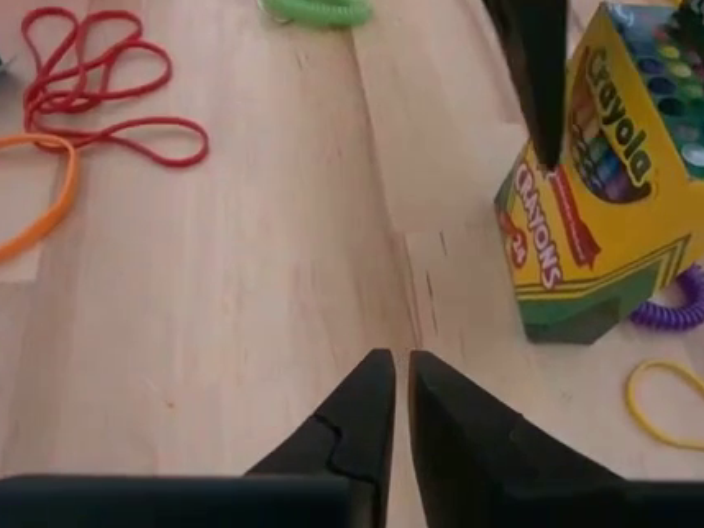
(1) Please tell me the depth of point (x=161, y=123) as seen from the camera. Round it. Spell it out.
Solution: twenty-four centimetres
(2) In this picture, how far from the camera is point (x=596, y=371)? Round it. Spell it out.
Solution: twenty centimetres
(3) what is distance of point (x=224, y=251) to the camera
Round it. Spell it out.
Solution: twenty-one centimetres
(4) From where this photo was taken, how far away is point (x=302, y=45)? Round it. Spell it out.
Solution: twenty-nine centimetres
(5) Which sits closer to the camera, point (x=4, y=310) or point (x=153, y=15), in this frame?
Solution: point (x=4, y=310)
